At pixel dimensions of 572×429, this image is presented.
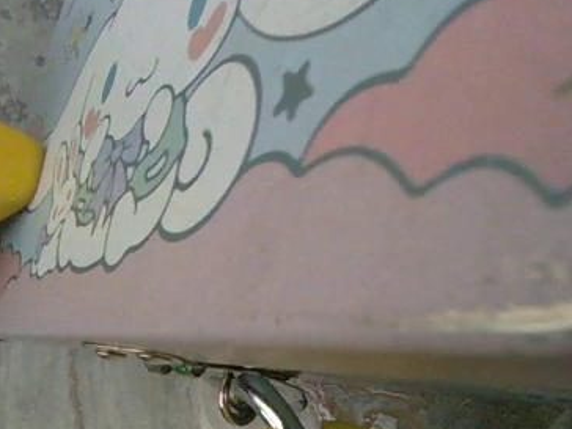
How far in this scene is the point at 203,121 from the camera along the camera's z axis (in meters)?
0.066

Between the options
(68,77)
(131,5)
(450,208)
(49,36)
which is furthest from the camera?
(49,36)

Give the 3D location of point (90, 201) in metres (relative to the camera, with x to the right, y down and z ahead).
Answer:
(-0.029, -0.002, 0.093)

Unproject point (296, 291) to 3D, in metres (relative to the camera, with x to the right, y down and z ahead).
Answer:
(0.001, 0.006, 0.045)

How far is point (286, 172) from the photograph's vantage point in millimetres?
49

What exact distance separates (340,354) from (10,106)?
67.4cm

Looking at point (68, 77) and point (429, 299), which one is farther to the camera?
point (68, 77)

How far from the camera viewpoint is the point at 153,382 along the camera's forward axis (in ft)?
0.749

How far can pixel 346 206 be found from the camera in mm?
41

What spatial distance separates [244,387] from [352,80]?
0.064 metres

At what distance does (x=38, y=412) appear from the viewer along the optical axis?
1.069 ft

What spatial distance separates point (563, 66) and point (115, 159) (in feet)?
0.228

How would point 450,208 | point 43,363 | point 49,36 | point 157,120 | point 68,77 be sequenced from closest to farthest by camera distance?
point 450,208, point 157,120, point 68,77, point 43,363, point 49,36

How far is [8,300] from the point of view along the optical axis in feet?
0.404

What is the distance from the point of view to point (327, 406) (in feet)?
0.486

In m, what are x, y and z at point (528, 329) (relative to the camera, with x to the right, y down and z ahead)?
(0.012, 0.006, 0.031)

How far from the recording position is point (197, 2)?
8.0 cm

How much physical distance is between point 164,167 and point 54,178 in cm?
5.9

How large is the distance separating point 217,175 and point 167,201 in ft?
0.035

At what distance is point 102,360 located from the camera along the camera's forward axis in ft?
0.901

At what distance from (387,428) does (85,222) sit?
0.258 ft

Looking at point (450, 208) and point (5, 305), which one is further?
point (5, 305)

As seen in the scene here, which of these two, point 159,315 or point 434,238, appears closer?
point 434,238
